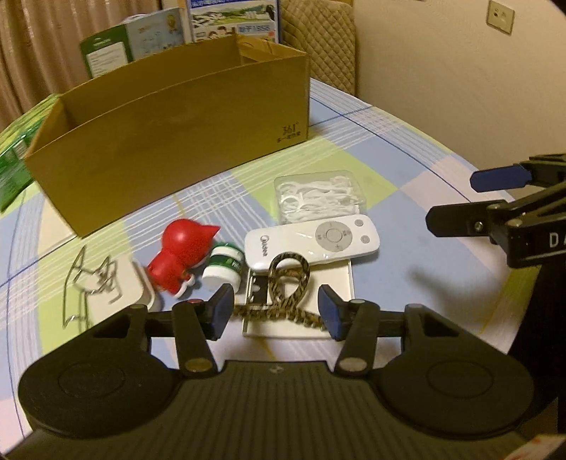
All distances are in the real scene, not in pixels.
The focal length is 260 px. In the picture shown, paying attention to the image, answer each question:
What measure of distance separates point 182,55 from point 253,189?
0.279m

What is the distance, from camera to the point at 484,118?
1.910 ft

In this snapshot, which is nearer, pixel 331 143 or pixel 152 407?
pixel 152 407

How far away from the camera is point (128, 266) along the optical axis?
20.4 cm

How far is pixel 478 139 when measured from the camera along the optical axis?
638 millimetres

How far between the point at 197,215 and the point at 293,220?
106 millimetres

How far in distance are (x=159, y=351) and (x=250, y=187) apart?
7.92 inches

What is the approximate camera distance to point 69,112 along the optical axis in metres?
0.301

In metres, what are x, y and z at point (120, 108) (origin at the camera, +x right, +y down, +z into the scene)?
(-0.142, -0.107, 0.194)

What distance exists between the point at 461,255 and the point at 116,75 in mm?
529

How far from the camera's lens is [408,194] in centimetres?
28.5

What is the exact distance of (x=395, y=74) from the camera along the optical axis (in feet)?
2.529

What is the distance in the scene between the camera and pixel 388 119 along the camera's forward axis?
402mm

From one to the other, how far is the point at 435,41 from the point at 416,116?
297 mm

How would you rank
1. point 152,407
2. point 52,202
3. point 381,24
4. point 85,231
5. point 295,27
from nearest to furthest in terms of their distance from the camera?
1. point 152,407
2. point 52,202
3. point 85,231
4. point 295,27
5. point 381,24

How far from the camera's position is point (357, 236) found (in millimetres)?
220

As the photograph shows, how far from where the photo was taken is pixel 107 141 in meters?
0.208

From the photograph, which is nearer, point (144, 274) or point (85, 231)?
point (144, 274)

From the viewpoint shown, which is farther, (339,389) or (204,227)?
(204,227)

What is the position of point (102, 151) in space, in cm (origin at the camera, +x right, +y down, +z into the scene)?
(-17.1, -7.3, 21.1)

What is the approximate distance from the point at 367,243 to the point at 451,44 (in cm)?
80.1

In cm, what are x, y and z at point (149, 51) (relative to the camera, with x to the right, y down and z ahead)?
(-25.7, -35.3, 40.2)

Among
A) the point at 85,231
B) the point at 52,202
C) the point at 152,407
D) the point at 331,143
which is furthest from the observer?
the point at 331,143
